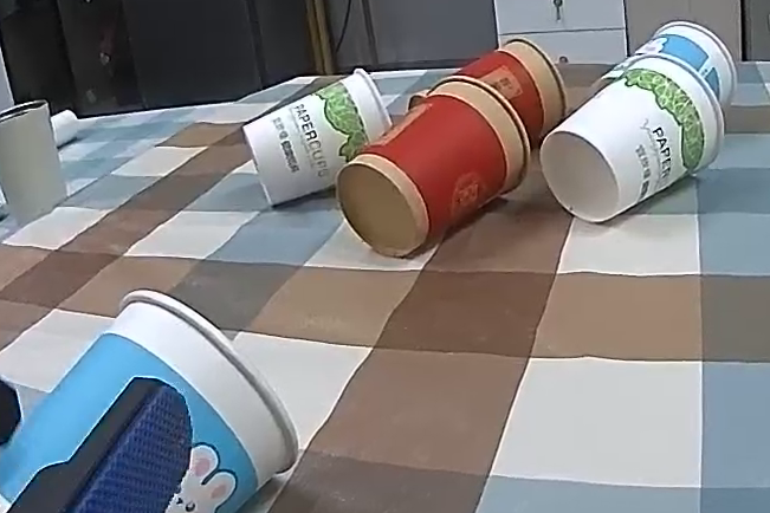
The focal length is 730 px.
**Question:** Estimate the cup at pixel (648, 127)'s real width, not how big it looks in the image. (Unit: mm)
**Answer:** roughly 62 millimeters

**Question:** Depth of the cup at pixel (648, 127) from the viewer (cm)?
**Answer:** roughly 35.9 centimeters

